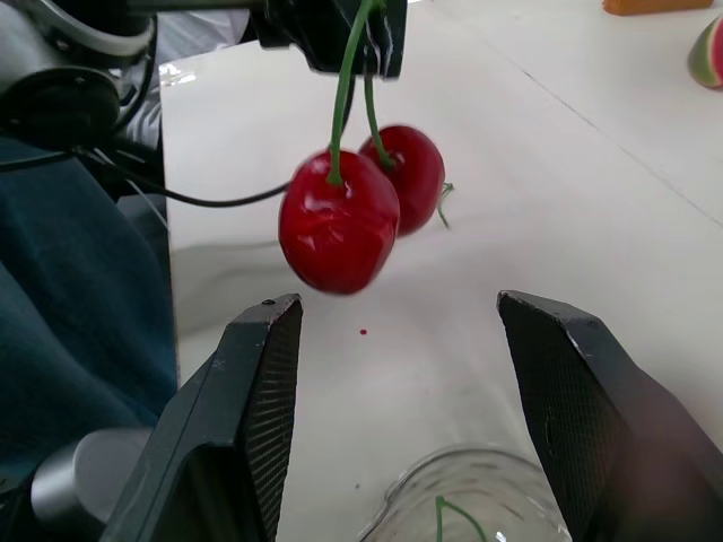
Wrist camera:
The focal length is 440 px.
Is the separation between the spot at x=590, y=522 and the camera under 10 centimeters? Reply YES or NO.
YES

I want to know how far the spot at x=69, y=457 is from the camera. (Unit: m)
0.351

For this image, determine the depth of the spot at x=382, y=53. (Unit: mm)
86

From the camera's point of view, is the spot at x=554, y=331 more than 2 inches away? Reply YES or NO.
YES

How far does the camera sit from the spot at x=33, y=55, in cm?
23.3

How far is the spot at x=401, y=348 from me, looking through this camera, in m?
0.280

